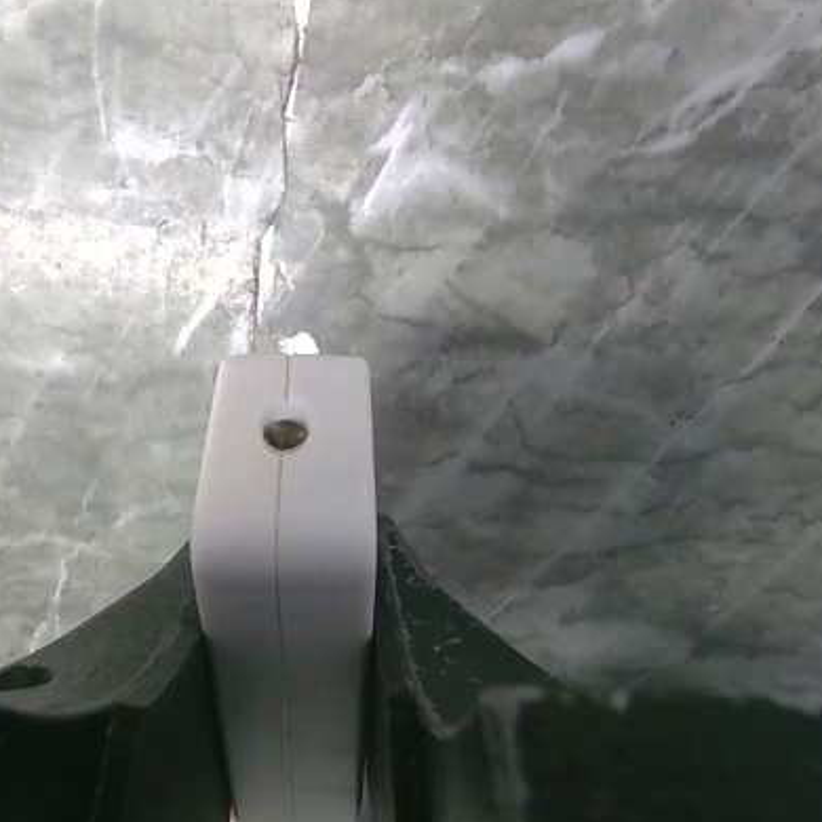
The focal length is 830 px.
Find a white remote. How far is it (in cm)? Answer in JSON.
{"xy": [285, 511], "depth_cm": 9.1}
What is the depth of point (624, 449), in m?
0.151
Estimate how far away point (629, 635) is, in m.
0.168
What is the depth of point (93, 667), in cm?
8.5
